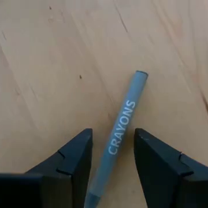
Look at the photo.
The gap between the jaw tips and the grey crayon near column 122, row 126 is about 15 mm.
